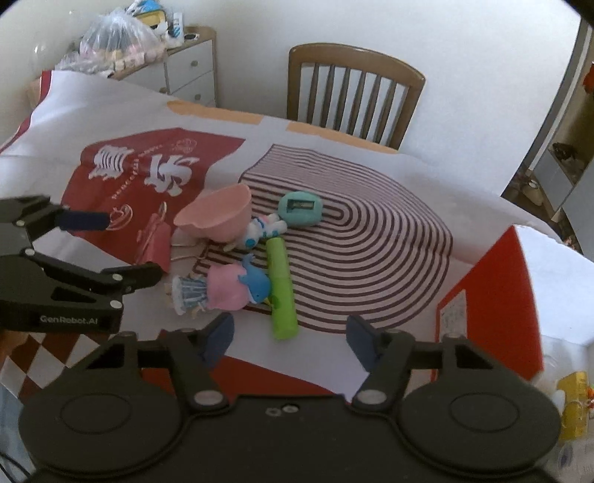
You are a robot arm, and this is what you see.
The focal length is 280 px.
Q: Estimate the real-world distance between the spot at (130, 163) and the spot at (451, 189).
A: 0.40 m
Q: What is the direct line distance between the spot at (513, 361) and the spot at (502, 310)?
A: 0.03 m
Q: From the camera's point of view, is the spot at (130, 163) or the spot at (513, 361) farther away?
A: the spot at (130, 163)
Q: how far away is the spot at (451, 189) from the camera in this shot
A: 0.31 m
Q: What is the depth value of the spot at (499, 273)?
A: 0.13 m
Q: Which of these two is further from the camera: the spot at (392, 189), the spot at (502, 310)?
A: the spot at (392, 189)
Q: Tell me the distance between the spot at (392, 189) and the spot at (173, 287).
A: 0.25 m
